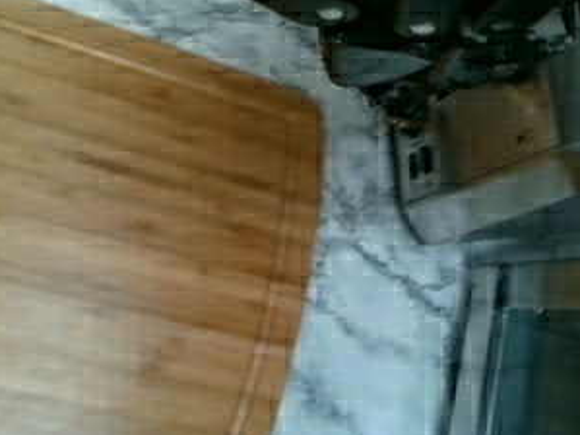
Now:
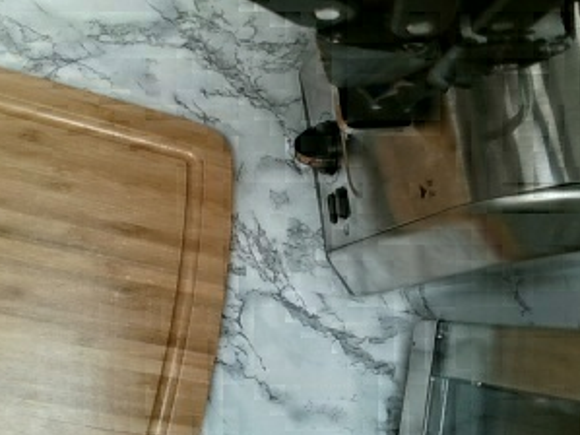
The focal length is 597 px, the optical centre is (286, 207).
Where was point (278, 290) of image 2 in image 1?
[354, 240]
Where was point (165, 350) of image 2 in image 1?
[267, 282]
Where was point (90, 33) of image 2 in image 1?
[203, 10]
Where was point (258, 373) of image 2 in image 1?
[337, 310]
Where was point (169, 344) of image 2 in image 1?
[270, 278]
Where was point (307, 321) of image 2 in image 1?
[378, 267]
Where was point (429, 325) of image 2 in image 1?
[492, 268]
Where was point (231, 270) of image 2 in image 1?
[318, 220]
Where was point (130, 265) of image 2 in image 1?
[240, 209]
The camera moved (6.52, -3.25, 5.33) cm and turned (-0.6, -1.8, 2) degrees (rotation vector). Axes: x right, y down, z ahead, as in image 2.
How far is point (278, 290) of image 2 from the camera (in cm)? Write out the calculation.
Match in image 1: (354, 240)
Lens distortion: small
With the camera's turn undone = (354, 240) rotated by (0.6, 1.8, -2) degrees = (374, 231)
Parallax in x = 374 − 278 = 96 px
Pixels from centre = 374 − 286 = 88 px
Depth = (focal length × move right − pixels from centre × move ahead) / parallax = (597 × 6.52 − 88 × 5.33) / 96 = (3892.44 − 469.04) / 96 = 3423.4 / 96 = 35.7 cm
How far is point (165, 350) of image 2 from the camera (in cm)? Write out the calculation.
Match in image 1: (267, 282)
Lens distortion: small
With the camera's turn undone = (267, 282) rotated by (0.6, 1.8, -2) degrees = (288, 276)
Parallax in x = 288 − 165 = 123 px
Pixels from centre = 288 − 286 = 2 px
Depth = (focal length × move right − pixels from centre × move ahead) / parallax = (597 × 6.52 − 2 × 5.33) / 123 = (3892.44 − 10.66) / 123 = 3881.78 / 123 = 31.6 cm
